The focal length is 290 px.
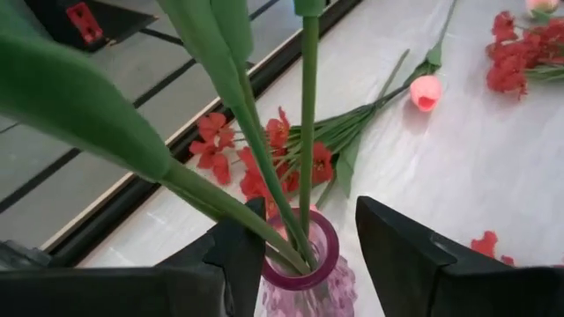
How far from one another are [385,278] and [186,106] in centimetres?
160.7

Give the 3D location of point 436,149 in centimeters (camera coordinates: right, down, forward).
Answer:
(15.2, -1.2, 28.5)

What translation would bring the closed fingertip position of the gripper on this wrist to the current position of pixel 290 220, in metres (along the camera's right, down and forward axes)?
(-0.008, 0.002, -0.009)

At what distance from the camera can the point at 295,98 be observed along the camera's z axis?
1.140 feet

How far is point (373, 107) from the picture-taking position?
12.39 inches

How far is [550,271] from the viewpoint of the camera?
36 mm

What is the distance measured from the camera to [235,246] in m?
0.07

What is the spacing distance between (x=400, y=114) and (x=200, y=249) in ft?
0.99

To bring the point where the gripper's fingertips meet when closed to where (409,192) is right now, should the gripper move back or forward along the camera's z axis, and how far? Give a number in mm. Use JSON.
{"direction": "forward", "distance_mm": 148}

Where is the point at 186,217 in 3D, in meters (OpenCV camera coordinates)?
(-0.089, 0.051, 0.258)

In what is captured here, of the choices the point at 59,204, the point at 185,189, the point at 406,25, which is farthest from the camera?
the point at 59,204

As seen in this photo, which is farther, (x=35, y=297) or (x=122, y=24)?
(x=122, y=24)

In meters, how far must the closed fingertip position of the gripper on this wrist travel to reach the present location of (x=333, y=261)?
0.03

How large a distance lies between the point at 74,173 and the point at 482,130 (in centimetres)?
161.1

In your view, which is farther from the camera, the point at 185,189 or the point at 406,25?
the point at 406,25

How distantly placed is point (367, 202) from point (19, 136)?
207.5cm

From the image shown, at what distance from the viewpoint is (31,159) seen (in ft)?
4.71

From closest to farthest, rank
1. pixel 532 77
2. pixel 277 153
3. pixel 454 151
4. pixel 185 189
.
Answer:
pixel 185 189, pixel 277 153, pixel 454 151, pixel 532 77

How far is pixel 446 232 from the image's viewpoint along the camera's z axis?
23.2 centimetres

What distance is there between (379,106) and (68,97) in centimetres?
31.5

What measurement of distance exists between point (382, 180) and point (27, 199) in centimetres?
162.6

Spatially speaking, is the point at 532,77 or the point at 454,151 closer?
the point at 454,151

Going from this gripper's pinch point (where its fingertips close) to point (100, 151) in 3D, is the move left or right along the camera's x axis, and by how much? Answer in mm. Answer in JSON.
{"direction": "left", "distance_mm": 43}

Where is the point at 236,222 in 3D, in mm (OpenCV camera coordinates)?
(-14, 17, 81)

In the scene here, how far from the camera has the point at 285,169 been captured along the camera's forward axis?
0.783 feet

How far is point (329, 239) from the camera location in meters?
0.12

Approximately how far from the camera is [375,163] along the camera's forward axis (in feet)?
0.92
